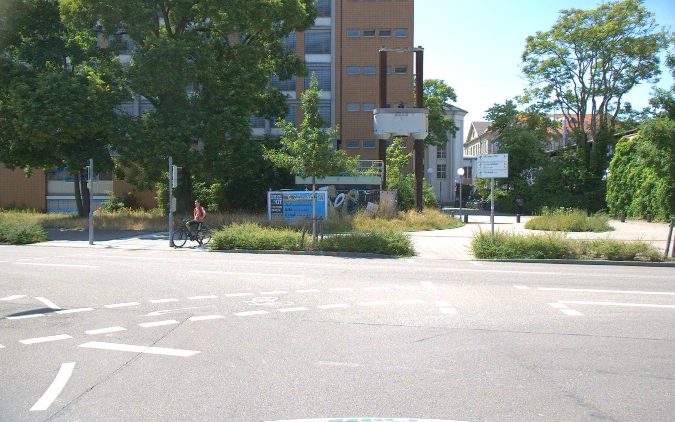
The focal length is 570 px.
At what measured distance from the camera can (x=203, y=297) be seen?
33.6ft

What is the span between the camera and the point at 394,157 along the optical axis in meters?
47.5

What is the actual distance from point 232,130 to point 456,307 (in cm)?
2461

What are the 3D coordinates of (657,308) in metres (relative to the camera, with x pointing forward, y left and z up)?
(9.48, -5.24, -1.60)

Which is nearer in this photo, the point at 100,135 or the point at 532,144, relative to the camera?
the point at 100,135

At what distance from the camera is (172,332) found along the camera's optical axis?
285 inches

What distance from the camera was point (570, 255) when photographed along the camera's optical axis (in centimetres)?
1863

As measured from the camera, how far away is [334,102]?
58.5m

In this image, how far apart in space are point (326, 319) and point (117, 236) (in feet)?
74.8

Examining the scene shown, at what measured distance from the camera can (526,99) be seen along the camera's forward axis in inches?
1872

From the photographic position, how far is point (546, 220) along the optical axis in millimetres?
29481

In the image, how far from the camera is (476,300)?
33.6ft

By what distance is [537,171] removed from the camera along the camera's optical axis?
5198 cm

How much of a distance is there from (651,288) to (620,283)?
2.99ft

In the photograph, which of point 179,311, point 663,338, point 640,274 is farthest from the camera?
point 640,274

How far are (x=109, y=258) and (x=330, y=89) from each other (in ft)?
139

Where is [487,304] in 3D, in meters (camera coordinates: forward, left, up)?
(9.72, -2.47, -1.58)

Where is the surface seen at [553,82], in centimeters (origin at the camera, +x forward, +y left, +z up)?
(5169, -1914, 1082)

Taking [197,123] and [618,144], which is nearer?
[197,123]

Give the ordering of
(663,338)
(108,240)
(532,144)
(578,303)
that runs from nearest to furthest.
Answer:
(663,338)
(578,303)
(108,240)
(532,144)

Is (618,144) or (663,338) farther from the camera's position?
(618,144)

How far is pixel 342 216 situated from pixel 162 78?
1211 centimetres

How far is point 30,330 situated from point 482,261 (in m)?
13.8
